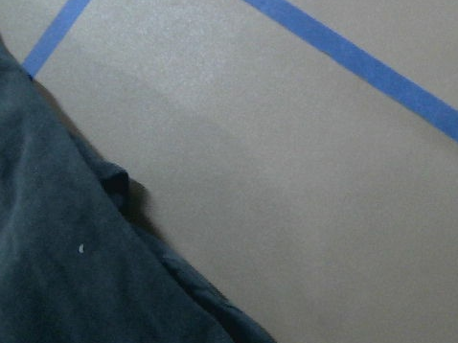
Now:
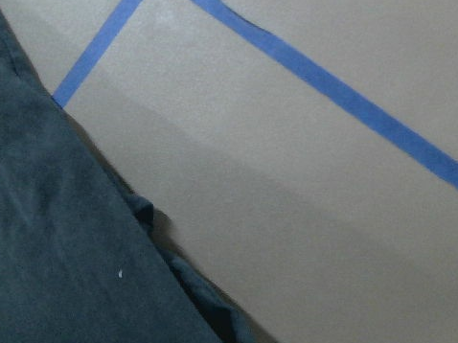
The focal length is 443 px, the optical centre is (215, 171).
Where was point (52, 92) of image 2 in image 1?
[22, 59]
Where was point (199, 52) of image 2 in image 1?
[185, 10]
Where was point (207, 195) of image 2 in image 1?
[193, 169]
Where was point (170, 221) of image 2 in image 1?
[151, 196]
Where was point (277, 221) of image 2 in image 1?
[273, 196]
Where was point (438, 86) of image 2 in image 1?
[453, 40]
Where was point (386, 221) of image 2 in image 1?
[397, 193]
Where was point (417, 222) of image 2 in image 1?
[432, 193]
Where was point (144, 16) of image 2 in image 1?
out of view
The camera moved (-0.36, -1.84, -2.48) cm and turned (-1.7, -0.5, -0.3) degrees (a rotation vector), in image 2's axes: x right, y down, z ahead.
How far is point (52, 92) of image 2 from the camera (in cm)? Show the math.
Same point in image 1: (22, 59)
Lens distortion: small
With the camera's turn undone = (22, 59) rotated by (1.7, 0.5, 0.3) degrees = (26, 44)
Parallax in y = 44 - 92 = -48 px
Pixels from centre = 44 - 171 = -127 px
Depth = (focal length * move down - pixels from centre * move ahead) / parallax = (443 * (-1.84) - (-127) * (-2.48)) / (-48) = (-815.12 - 314.96) / (-48) = -1130.08 / (-48) = 23.5 cm
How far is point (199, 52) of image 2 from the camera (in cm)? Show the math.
Same point in image 1: (185, 10)
Lens distortion: small
With the camera's turn undone = (185, 10) rotated by (1.7, 0.5, 0.3) degrees = (189, -5)
Parallax in y = -5 - 52 = -57 px
Pixels from centre = -5 - 171 = -176 px
Depth = (focal length * move down - pixels from centre * move ahead) / parallax = (443 * (-1.84) - (-176) * (-2.48)) / (-57) = (-815.12 - 436.48) / (-57) = -1251.6 / (-57) = 22.0 cm
